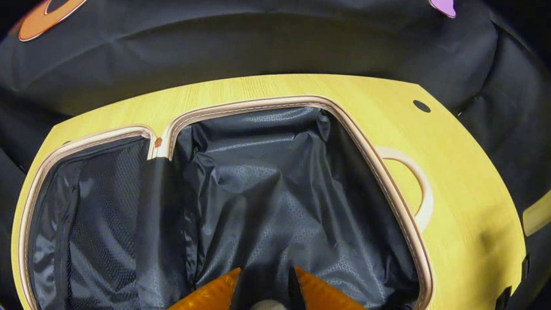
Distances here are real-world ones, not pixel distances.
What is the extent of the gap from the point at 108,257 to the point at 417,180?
1.386 feet

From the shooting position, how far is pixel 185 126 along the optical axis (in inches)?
9.39

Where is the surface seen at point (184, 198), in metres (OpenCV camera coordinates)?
(-0.098, 0.051, 0.204)

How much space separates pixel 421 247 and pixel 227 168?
23.8 cm

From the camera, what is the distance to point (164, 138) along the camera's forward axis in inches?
8.12

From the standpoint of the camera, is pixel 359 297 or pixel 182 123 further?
pixel 182 123

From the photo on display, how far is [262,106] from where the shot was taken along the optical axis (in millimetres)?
265

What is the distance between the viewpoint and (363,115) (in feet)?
1.251

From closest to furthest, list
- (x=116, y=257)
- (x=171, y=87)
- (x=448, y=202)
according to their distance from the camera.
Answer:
(x=116, y=257) < (x=448, y=202) < (x=171, y=87)

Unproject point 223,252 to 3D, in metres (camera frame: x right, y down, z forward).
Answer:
(-0.053, 0.110, 0.184)

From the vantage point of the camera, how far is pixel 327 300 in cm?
8.1

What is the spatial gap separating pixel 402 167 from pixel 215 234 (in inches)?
11.75

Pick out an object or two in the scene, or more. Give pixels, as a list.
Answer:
- pale wooden table (463,206)

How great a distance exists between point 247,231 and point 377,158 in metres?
0.167

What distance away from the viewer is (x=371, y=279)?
16.5 cm

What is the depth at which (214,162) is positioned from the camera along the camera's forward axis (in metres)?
0.260

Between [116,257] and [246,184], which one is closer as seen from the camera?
[116,257]

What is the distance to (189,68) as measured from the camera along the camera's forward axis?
0.379 metres
